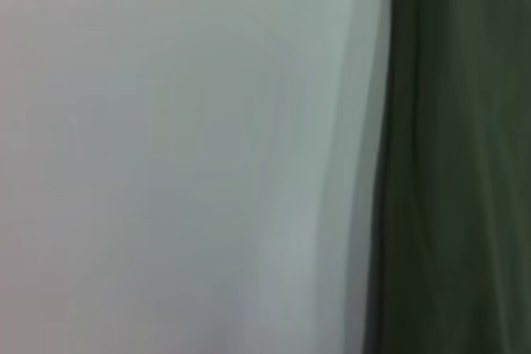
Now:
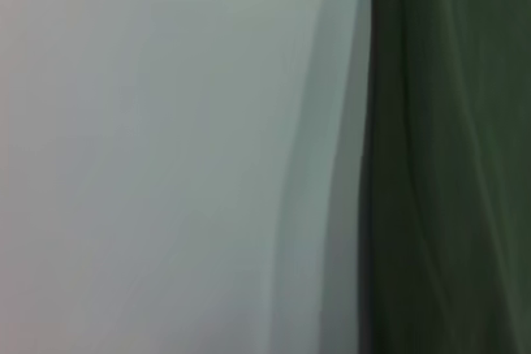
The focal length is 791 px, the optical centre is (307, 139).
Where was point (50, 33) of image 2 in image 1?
[120, 30]
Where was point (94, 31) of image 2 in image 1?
[157, 30]
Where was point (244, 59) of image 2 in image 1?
[283, 59]
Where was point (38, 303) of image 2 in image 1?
[113, 271]
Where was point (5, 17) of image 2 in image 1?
[84, 15]
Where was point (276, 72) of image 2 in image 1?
[311, 72]
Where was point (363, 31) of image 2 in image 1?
[386, 39]
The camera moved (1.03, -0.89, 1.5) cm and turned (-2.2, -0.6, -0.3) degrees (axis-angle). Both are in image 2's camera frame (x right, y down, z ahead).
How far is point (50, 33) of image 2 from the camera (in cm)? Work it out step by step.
Same point in image 1: (120, 30)
Lens distortion: small
Without the rotation = (120, 30) rotated by (2.2, 0.6, 0.3) degrees = (128, -2)
Disparity in x = 128 - 50 = 78 px
Pixels from centre = 128 - 307 = -179 px
Depth = (focal length × move right - pixels from centre × move ahead) / disparity = (791 × 1.03 - (-179) × 1.5) / 78 = (814.73 - (-268.5)) / 78 = 1083.23 / 78 = 13.9 cm
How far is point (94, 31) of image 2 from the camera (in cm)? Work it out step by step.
Same point in image 1: (157, 30)
Lens distortion: small
Without the rotation = (157, 30) rotated by (2.2, 0.6, 0.3) degrees = (165, -2)
Disparity in x = 165 - 94 = 71 px
Pixels from centre = 165 - 307 = -142 px
Depth = (focal length × move right - pixels from centre × move ahead) / disparity = (791 × 1.03 - (-142) × 1.5) / 71 = (814.73 - (-213)) / 71 = 1027.73 / 71 = 14.5 cm
